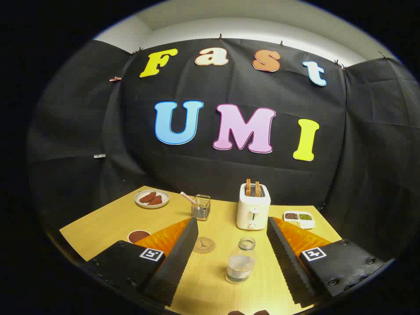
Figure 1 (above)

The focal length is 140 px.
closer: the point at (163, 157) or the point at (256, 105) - The point at (256, 105).
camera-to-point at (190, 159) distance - 85 centimetres.
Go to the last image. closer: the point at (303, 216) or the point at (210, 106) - The point at (303, 216).
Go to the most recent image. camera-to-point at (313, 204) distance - 77 centimetres.
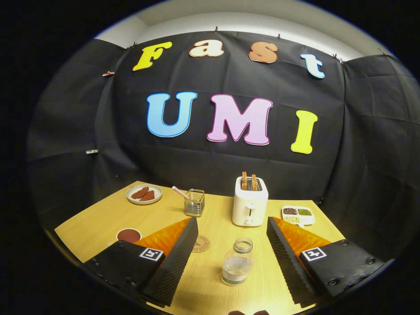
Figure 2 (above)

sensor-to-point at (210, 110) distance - 75 centimetres.
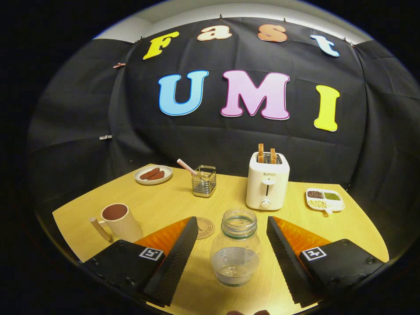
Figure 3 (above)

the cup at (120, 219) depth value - 23 centimetres.
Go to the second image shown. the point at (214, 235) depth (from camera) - 44 centimetres.
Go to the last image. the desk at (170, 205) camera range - 45 centimetres.
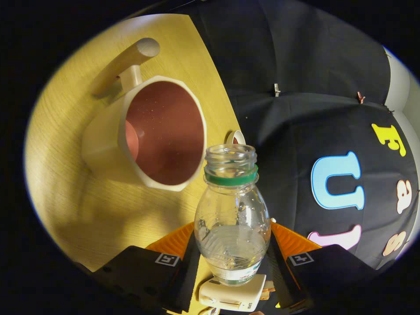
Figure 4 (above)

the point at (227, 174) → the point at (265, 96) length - 105 centimetres.
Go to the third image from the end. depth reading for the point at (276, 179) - 77 centimetres.
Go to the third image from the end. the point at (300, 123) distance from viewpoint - 71 centimetres.
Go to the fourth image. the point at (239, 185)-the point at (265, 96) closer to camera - The point at (239, 185).
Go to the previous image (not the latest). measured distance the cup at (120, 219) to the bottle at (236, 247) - 25 centimetres.
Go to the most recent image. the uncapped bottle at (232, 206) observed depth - 9 centimetres.
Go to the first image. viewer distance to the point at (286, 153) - 77 centimetres.
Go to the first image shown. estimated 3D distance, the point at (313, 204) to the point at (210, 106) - 103 centimetres.
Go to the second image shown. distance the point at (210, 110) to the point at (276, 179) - 60 centimetres.
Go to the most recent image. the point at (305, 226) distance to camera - 41 centimetres.
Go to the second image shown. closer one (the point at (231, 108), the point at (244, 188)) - The point at (244, 188).
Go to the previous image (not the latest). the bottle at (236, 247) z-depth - 12 centimetres.
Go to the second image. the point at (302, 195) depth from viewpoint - 77 centimetres.
